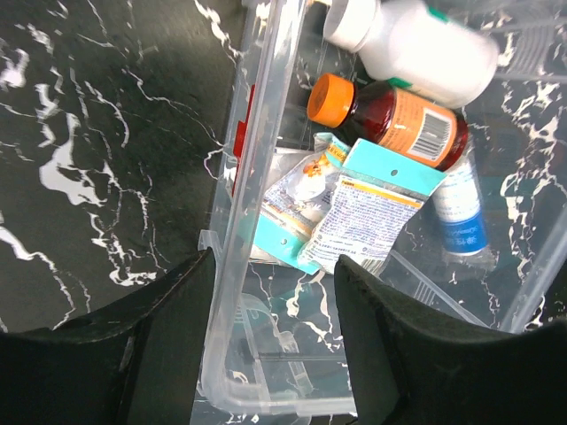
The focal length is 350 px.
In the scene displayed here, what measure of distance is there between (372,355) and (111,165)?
0.193m

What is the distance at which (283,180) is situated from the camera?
0.207 metres

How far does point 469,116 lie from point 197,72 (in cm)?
20.4

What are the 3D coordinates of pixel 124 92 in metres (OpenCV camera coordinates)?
(-0.090, -0.072, 0.203)

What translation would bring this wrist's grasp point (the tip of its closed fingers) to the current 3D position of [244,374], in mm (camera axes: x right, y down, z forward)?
(-14, 58, 17)

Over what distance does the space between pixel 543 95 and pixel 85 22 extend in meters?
0.327

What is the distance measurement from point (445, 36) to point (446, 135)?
5.6cm

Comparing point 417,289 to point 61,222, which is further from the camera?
point 417,289

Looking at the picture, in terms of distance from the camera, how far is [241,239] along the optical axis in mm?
135

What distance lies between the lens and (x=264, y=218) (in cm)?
22.3

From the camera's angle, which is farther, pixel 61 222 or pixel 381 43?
pixel 61 222

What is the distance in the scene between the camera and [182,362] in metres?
0.102

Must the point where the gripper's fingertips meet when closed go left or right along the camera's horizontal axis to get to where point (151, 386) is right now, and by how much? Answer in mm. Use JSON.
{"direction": "left", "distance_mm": 27}

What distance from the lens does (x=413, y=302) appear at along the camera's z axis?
0.296 ft

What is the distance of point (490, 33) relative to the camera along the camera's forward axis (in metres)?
0.242

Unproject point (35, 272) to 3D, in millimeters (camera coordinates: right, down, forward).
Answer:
(-163, 39, 232)

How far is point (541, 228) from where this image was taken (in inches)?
13.14

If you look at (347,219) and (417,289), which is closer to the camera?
(347,219)

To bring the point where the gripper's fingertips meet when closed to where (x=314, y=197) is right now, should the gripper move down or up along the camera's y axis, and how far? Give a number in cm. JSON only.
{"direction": "up", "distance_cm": 3.0}

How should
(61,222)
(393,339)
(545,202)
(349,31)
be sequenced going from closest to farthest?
1. (393,339)
2. (349,31)
3. (61,222)
4. (545,202)

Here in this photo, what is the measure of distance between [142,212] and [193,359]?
14.2 centimetres

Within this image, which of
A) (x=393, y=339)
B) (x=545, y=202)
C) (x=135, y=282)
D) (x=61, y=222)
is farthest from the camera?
(x=545, y=202)

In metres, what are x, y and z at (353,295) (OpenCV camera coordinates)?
(0.024, 0.025, 0.110)

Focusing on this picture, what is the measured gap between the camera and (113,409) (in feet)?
0.217

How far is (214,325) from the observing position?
148mm

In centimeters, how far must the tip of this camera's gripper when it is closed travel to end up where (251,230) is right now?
2.2

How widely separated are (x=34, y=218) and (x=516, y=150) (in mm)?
366
